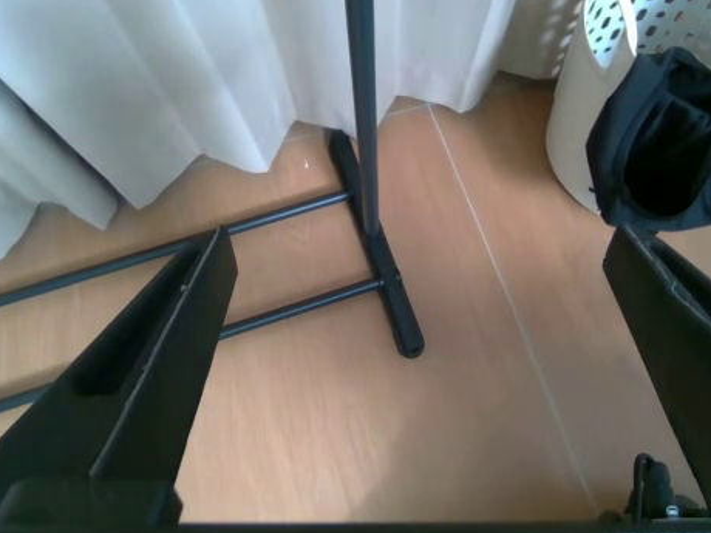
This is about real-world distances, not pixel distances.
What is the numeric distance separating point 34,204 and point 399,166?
58.7 cm

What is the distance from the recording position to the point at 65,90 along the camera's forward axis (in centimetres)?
59.5

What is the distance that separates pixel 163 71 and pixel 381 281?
0.41m

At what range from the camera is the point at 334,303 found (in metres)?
0.80

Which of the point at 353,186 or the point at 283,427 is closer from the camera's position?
the point at 283,427

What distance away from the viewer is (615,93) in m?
0.52

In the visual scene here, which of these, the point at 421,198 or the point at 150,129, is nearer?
the point at 150,129

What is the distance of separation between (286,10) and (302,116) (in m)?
0.23

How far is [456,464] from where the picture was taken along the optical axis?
0.70m

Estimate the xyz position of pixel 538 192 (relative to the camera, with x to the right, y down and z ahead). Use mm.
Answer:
(312, -127, 847)

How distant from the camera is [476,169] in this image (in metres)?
0.87

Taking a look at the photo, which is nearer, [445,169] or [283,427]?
[283,427]

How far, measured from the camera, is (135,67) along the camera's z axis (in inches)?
25.46

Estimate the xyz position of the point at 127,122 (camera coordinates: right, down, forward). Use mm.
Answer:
(-301, -191, 691)

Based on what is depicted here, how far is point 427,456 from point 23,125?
0.66 m

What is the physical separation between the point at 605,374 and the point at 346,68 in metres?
0.58

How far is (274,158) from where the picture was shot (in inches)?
33.91

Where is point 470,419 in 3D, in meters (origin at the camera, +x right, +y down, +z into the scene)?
(0.166, 0.219, 0.725)

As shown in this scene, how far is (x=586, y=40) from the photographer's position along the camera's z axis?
60.6cm

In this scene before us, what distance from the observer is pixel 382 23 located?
71.4 centimetres

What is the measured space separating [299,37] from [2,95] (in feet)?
1.13
